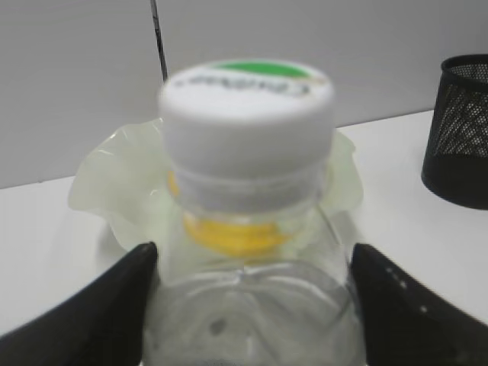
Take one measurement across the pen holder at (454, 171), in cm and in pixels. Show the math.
Physical span ≈ 11.9 cm
Edge pixels: (454, 57), (454, 202)
Span in the image = 202 - 57 = 145 px
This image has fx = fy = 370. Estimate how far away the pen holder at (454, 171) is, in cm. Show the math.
Depth = focal length × physical span / span in the image = 370 × 11.9 / 145 = 30.4 cm
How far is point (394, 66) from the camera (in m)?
0.431
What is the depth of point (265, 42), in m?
0.372
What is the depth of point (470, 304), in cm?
22.6
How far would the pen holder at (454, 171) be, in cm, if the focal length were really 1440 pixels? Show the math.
Depth = focal length × physical span / span in the image = 1440 × 11.9 / 145 = 118.2 cm
